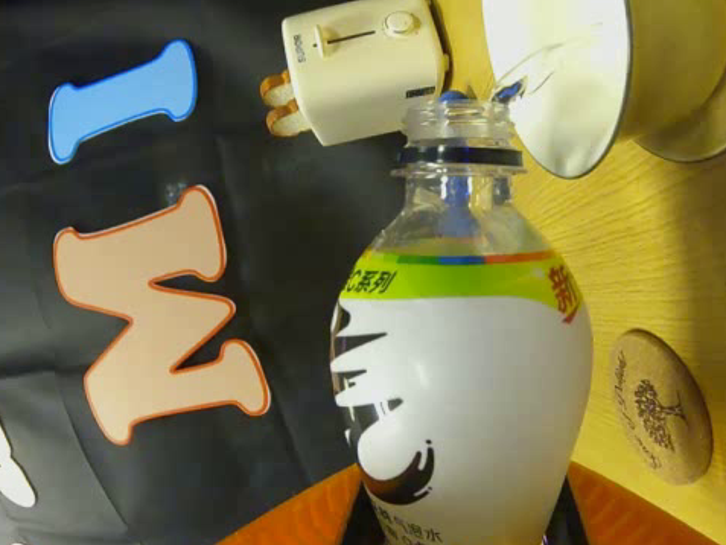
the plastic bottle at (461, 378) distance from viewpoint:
0.087 m
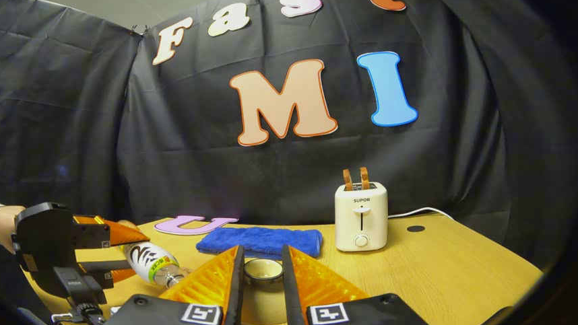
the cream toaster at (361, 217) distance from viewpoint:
0.444 m
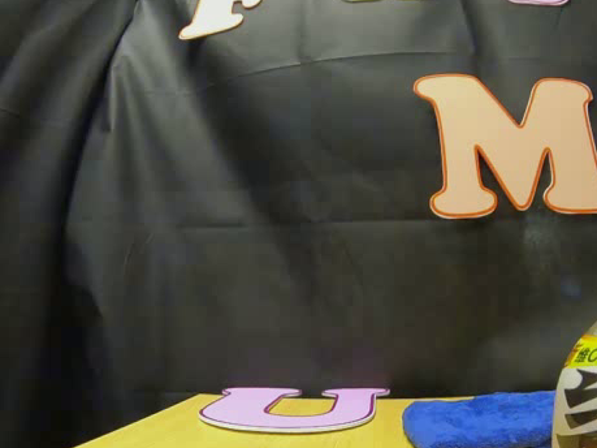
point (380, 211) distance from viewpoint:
0.750 m
